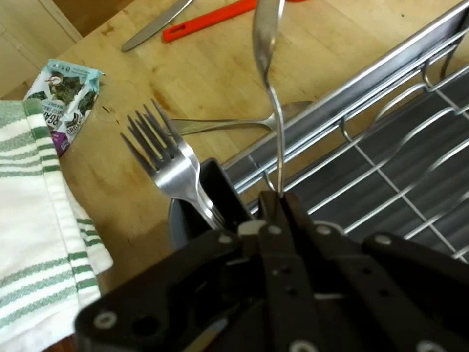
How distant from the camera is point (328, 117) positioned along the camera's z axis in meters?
0.314

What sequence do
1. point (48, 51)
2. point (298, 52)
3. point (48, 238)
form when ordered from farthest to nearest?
1. point (48, 51)
2. point (298, 52)
3. point (48, 238)

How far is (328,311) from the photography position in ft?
0.302

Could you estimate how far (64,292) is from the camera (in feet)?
0.773

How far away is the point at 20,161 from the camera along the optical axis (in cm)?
29.5

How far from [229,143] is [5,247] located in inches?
10.13

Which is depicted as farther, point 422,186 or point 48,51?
point 48,51

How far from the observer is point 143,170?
438 millimetres

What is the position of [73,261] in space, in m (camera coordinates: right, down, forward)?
(-0.115, 0.061, 0.249)

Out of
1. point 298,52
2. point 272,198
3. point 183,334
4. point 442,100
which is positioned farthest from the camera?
point 298,52

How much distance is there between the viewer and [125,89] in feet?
1.609

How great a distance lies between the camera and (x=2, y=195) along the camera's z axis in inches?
10.43

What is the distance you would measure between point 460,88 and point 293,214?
0.936 feet

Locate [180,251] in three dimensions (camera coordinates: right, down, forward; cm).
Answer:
(-1.7, 2.4, 11.3)

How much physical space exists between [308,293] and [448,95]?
326mm

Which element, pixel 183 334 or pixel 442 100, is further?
pixel 442 100

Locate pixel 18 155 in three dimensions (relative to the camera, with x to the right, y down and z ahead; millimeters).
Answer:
(-187, -18, 299)

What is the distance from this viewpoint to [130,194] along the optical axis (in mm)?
429

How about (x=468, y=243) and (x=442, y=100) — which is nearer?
(x=468, y=243)

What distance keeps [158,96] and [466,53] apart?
1.176ft

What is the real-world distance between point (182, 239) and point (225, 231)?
0.120m

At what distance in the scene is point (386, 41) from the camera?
43.3 cm

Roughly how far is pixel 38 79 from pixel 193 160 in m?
0.367
